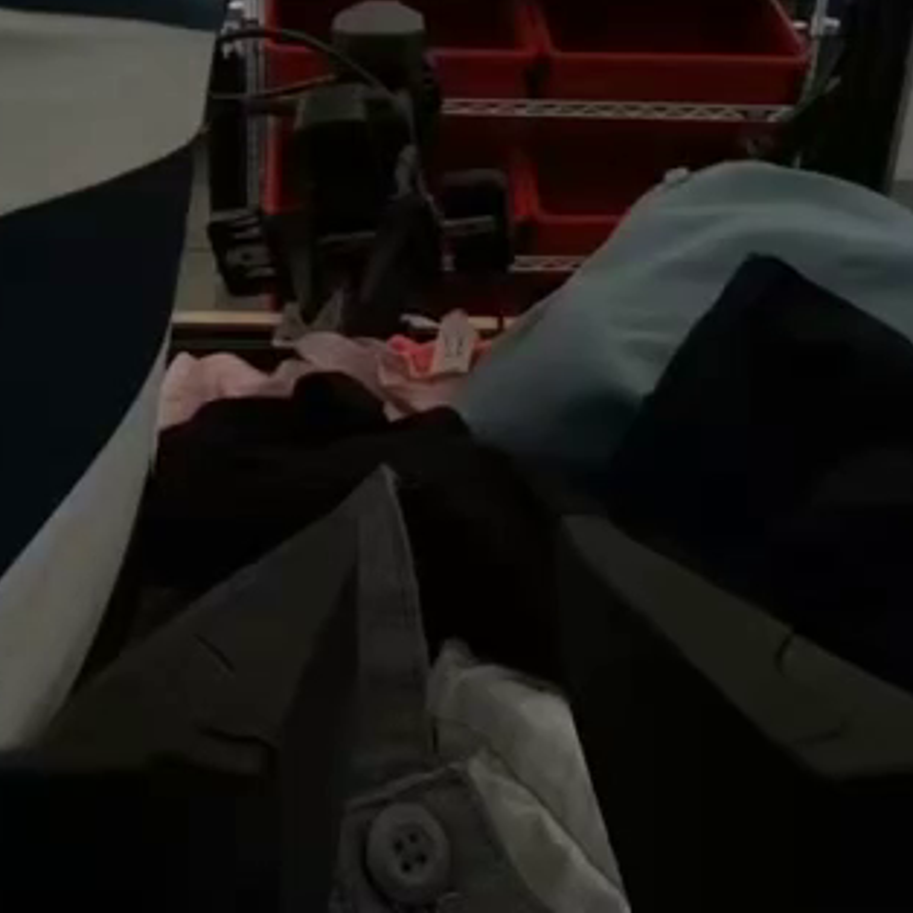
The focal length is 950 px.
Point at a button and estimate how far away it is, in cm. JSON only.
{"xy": [411, 850], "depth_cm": 18.0}
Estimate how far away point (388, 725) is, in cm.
19.8
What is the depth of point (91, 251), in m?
0.18
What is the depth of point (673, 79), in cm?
203.2
